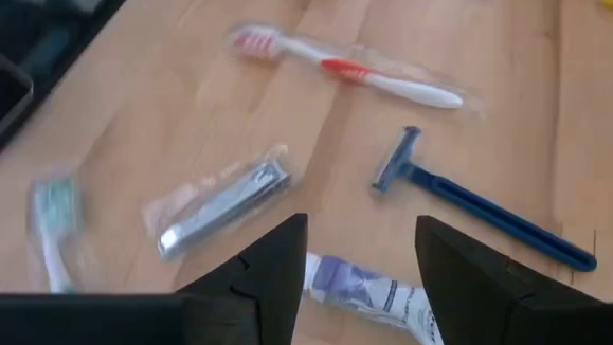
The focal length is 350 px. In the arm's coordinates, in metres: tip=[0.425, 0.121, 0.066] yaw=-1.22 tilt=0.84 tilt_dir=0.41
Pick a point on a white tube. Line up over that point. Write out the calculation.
White tube: at (364, 292)
Spot straight below the gripper: (365, 264)
Gap right in the image ≈ 0.000 m
Gap up in the image ≈ -0.013 m
Image right, in the arm's axes = (cos(yaw), sin(yaw)) = (cos(-1.22), sin(-1.22)) = (0.344, -0.939)
Image up, in the arm's axes = (-sin(yaw), cos(yaw)) = (0.939, 0.344)
Move = gap right × image right + gap up × image up = 0.000 × (0.344, -0.939) + (-0.013) × (0.939, 0.344) = (-0.012, -0.004) m
Goal = tip + move = (0.425, 0.121) + (-0.012, -0.004) = (0.413, 0.117) m
Distance to move = √((-0.012)² + (-0.004)²) = 0.013 m
Already lined up (within 0.02 m)? 0.013 < 0.02, so yes
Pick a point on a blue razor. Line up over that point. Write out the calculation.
Blue razor: at (478, 204)
Spot straight below the gripper: (365, 264)
Gap right in the image ≈ 0.061 m
Gap up in the image ≈ 0.034 m
Image right, in the arm's axes = (cos(yaw), sin(yaw)) = (cos(-1.22), sin(-1.22)) = (0.344, -0.939)
Image up, in the arm's axes = (-sin(yaw), cos(yaw)) = (0.939, 0.344)
Move = gap right × image right + gap up × image up = 0.061 × (0.344, -0.939) + 0.034 × (0.939, 0.344) = (0.053, -0.046) m
Goal = tip + move = (0.425, 0.121) + (0.053, -0.046) = (0.478, 0.075) m
Distance to move = √(0.053² + (-0.046)²) = 0.070 m
Already lined up (within 0.02 m)? 0.070 ≥ 0.02, so no
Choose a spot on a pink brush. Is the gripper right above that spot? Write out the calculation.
Pink brush: at (344, 70)
Spot straight below the gripper: (365, 264)
Gap right in the image ≈ -0.010 m
Gap up in the image ≈ 0.128 m
Image right, in the arm's axes = (cos(yaw), sin(yaw)) = (cos(-1.22), sin(-1.22)) = (0.344, -0.939)
Image up, in the arm's axes = (-sin(yaw), cos(yaw)) = (0.939, 0.344)
Move = gap right × image right + gap up × image up = -0.010 × (0.344, -0.939) + 0.128 × (0.939, 0.344) = (0.117, 0.053) m
Goal = tip + move = (0.425, 0.121) + (0.117, 0.053) = (0.542, 0.174) m
Distance to move = √(0.117² + 0.053²) = 0.128 m
Lined up (within 0.02 m)? 0.128 ≥ 0.02, so no
